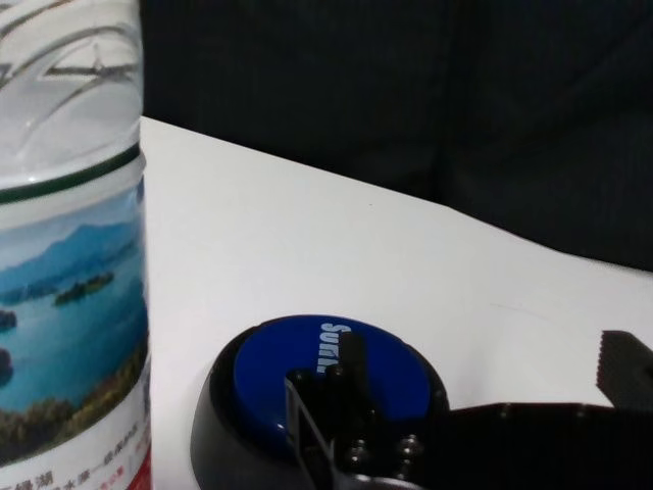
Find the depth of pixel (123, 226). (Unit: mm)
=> Roughly 100 mm from the viewpoint.
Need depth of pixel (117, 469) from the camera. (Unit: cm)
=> Close to 12.1 cm.
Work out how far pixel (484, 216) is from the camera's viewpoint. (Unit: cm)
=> The depth is 41.7 cm.
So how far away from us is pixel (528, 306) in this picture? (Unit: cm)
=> It's roughly 32.9 cm from the lens.
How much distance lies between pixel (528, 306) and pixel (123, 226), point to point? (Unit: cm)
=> The distance is about 26.9 cm.
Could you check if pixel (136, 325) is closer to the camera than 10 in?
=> yes
